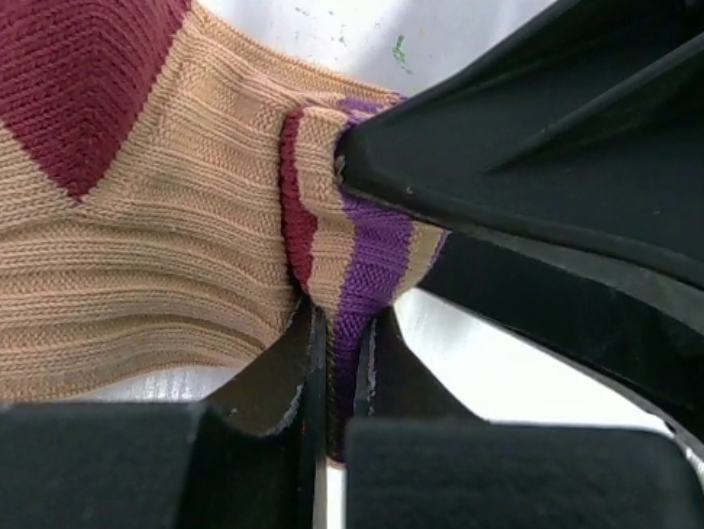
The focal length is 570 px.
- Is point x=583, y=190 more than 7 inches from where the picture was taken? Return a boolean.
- False
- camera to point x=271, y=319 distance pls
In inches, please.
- 5.6 inches.
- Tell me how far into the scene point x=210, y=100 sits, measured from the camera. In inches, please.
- 4.9 inches.
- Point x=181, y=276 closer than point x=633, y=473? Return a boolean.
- False
